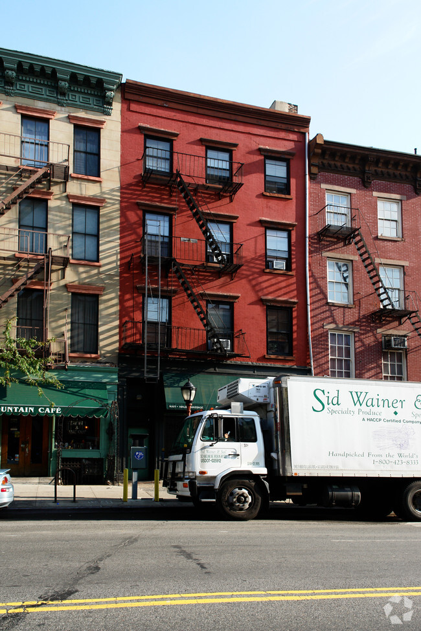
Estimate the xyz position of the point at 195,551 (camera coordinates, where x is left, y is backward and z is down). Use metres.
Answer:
(0.22, -8.66, 3.41)

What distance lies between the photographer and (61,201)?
72.5 ft

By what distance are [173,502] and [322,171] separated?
16102 millimetres

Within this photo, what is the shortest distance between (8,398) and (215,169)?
12223mm

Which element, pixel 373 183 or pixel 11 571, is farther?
pixel 373 183

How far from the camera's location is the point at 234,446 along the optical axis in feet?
43.4

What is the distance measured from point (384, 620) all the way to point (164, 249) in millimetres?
18757

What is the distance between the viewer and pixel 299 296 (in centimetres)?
2494

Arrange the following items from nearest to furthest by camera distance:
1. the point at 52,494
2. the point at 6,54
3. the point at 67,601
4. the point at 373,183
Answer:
the point at 67,601 → the point at 52,494 → the point at 6,54 → the point at 373,183

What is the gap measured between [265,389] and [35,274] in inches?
419

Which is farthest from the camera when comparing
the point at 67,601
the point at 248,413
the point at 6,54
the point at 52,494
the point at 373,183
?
the point at 373,183

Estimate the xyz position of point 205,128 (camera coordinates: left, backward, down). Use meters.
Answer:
(0.20, -24.78, -7.74)

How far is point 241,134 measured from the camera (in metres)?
25.3

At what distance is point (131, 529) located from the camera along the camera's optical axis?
11.2 m

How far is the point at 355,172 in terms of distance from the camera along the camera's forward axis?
26.6m

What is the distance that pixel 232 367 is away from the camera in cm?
2333

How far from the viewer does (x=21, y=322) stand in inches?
824

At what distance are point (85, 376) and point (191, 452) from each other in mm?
8735

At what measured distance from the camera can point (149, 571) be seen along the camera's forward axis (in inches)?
285

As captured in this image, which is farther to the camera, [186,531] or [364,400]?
[364,400]

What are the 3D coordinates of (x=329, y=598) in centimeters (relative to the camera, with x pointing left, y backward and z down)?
(-122, -618, 292)

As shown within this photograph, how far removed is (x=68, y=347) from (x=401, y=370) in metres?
14.1

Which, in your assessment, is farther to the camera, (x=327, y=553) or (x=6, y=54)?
(x=6, y=54)
